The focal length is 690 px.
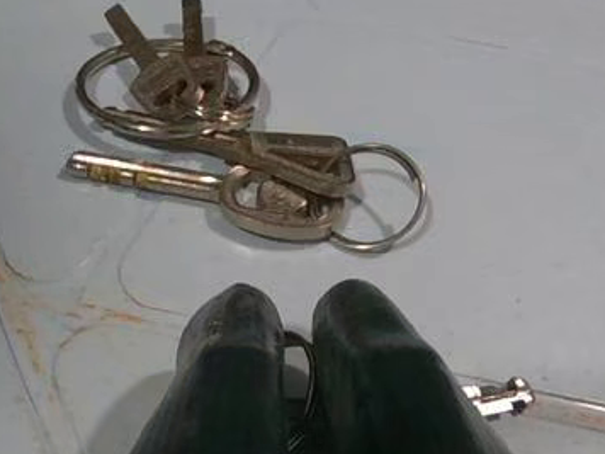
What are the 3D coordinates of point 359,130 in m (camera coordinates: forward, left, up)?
(0.153, -0.012, 0.021)

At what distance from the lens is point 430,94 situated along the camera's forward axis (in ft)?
0.547

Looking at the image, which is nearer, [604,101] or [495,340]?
[495,340]

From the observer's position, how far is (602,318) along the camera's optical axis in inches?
4.97

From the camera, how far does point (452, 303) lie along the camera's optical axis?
12.4cm

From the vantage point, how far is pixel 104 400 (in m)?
0.102

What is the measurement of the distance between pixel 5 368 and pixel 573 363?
0.094 m

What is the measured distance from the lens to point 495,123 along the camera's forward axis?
0.162 m

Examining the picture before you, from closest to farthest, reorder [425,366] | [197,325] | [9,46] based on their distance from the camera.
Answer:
[425,366]
[197,325]
[9,46]

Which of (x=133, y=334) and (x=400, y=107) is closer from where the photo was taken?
(x=133, y=334)

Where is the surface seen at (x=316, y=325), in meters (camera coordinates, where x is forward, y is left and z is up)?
(0.109, -0.002, -0.016)

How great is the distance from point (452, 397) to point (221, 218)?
0.068m

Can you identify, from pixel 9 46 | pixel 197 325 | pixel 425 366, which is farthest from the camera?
pixel 9 46

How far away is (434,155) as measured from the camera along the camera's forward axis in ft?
0.496

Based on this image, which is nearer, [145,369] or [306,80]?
[145,369]

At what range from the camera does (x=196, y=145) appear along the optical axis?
0.467ft

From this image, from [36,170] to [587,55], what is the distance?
0.466 ft

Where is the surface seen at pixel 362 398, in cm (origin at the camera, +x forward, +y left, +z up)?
(7.5, -0.7, -1.9)

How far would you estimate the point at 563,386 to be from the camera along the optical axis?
0.115 meters

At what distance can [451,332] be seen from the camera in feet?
0.392

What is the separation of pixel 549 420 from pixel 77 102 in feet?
0.370

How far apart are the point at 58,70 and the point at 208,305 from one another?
0.078m

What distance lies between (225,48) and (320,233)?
59 mm
